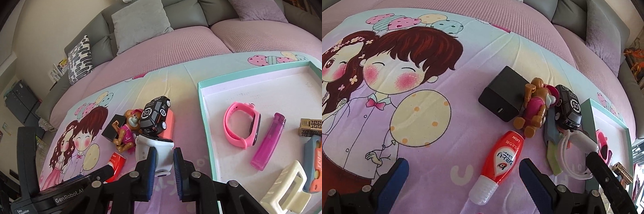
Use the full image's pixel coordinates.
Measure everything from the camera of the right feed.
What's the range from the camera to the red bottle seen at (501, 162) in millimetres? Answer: 112mm, roughly.
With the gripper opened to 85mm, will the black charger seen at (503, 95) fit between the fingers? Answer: yep
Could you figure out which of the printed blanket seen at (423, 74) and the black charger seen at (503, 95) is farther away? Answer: The printed blanket is deeper.
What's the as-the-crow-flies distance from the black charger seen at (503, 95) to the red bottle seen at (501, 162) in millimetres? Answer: About 63mm.
